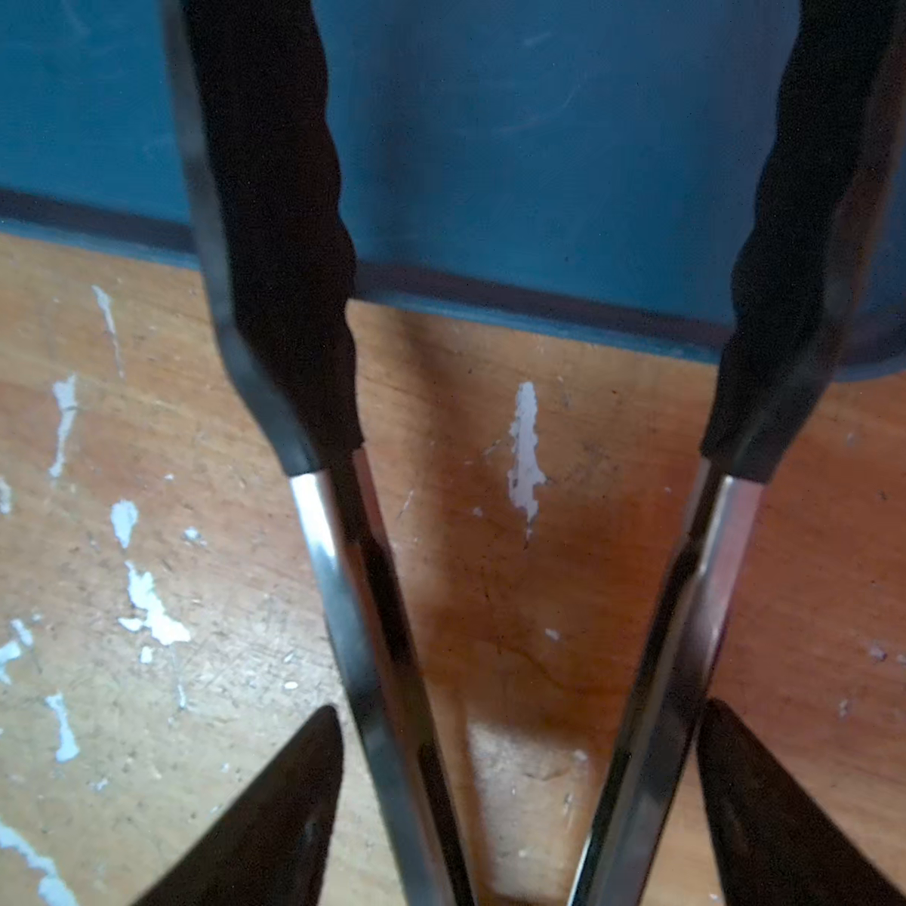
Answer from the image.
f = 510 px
find the forward offset of the blue tray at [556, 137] from the fingertips along the gripper's axis
Round it. Say it as you would aloud.
six centimetres
Which vertical way does the arm shift, in its camera's picture, to aim straight at the blue tray?
up
